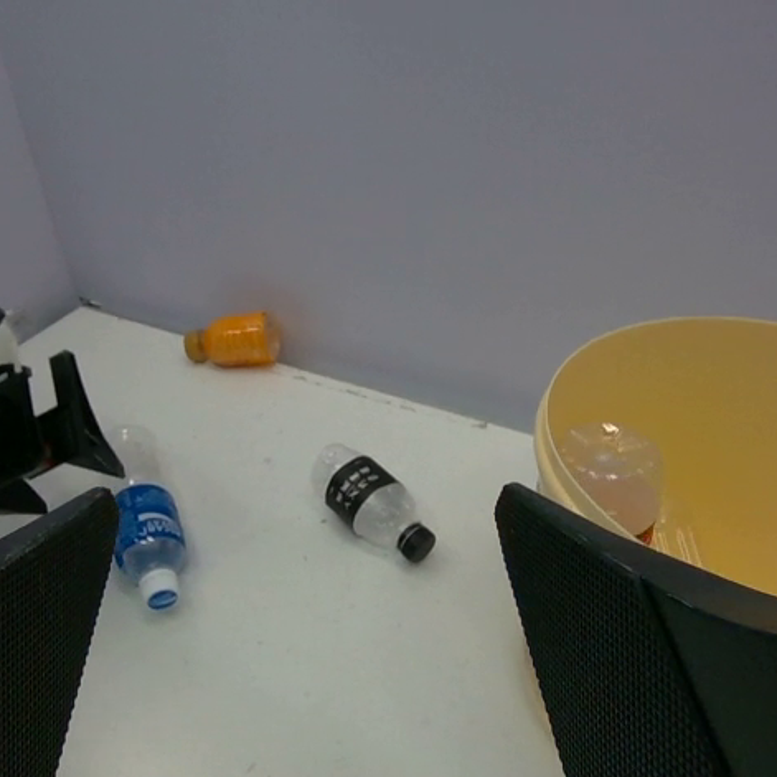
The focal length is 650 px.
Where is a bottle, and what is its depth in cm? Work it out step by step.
Position in the image: (357, 487)
Endpoints: (321, 452), (425, 555)
Apparent span = √((425 − 321)² + (555 − 452)²) = 146 px
Real span ≈ 13.7 cm
Depth = focal length × real span / apparent span = 650 × 13.7 / 146 = 61.0 cm
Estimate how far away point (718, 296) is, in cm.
55.4
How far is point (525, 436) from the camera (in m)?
0.70
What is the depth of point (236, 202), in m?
0.77
